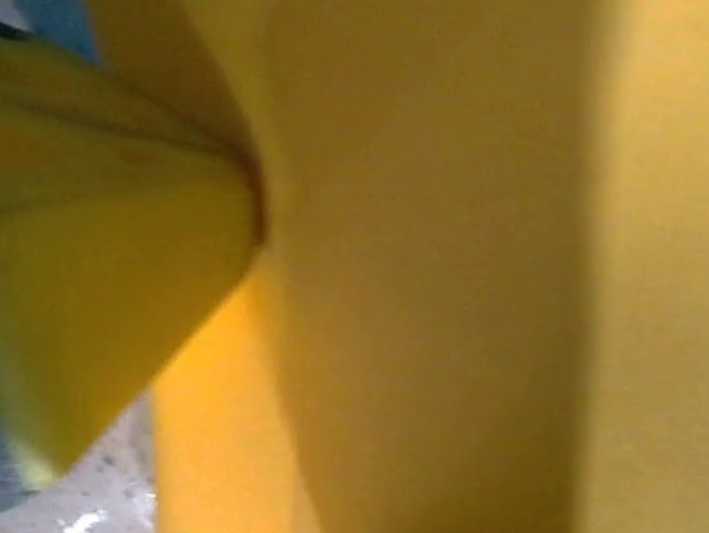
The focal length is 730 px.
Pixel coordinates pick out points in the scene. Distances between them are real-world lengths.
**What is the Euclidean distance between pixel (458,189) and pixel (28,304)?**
The distance separating pixel (458,189) and pixel (28,304) is roughly 1.6 in.

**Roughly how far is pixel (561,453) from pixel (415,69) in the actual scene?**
From pixel (561,453) to pixel (415,69) it is 1.6 in.

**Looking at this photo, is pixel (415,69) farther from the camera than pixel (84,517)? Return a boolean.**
false

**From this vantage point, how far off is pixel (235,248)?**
Judging by eye, pixel (235,248) is 3.5 in from the camera.

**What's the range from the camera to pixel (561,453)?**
The distance from the camera to pixel (561,453) comes out to 2.8 in.

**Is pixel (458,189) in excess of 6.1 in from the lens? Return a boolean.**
false

